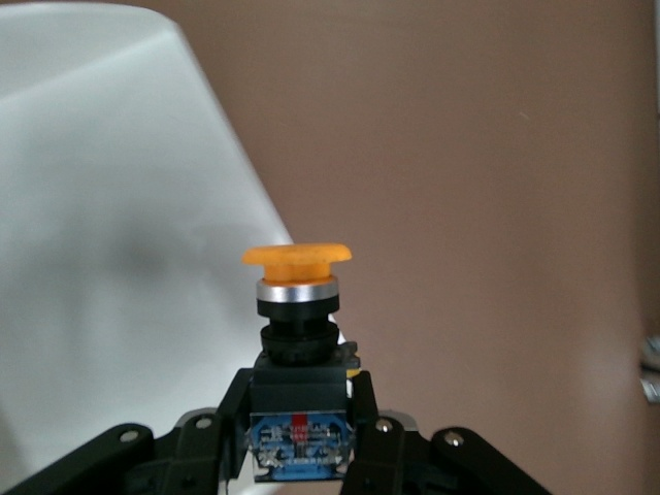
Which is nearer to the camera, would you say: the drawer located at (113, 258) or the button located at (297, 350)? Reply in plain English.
Of the drawer located at (113, 258) and the button located at (297, 350), nearest the camera position is the button.
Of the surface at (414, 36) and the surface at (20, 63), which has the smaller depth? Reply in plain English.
Comparing the surface at (414, 36) with the surface at (20, 63), the nearer to the camera is the surface at (20, 63).
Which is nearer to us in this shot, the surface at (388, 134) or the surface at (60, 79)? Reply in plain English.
When the surface at (388, 134) and the surface at (60, 79) are compared by distance to the camera, the closer is the surface at (60, 79).
